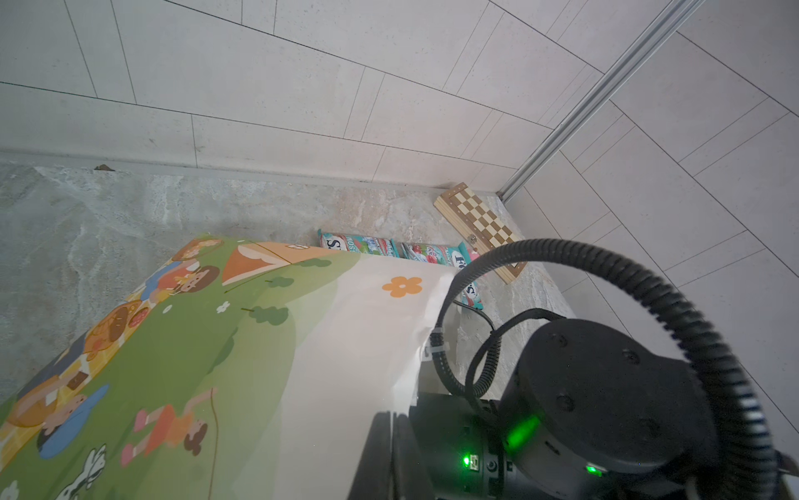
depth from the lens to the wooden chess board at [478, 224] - 64.8 centimetres
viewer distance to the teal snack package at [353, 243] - 46.3 centimetres
